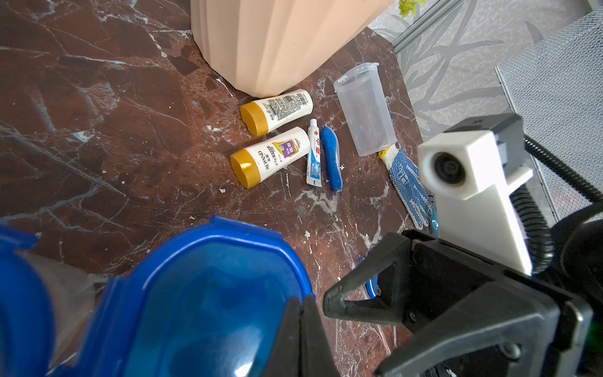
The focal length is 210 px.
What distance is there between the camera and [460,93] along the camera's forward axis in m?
0.634

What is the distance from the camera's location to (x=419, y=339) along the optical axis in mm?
97

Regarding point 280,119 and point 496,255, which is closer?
point 496,255

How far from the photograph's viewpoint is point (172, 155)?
221 mm

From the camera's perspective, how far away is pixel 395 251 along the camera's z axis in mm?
154

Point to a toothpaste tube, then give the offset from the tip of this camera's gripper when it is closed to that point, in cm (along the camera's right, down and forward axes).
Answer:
(314, 153), offset (2.3, -10.1, 23.4)

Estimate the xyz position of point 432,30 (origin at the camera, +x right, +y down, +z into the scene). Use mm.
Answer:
(428, -475, 678)

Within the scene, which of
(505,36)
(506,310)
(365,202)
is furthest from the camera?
(505,36)

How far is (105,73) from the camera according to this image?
0.203 m

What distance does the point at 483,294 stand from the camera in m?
0.107

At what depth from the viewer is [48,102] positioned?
0.175m

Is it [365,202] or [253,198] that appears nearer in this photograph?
[253,198]

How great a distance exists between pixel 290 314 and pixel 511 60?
2.437ft

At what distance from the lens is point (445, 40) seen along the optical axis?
2.147 feet

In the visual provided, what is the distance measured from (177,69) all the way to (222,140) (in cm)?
9.1

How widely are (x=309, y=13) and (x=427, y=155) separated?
14.7 centimetres

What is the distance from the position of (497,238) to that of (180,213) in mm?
253

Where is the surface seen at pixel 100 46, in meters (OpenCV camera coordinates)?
(-0.195, -0.130, 0.206)
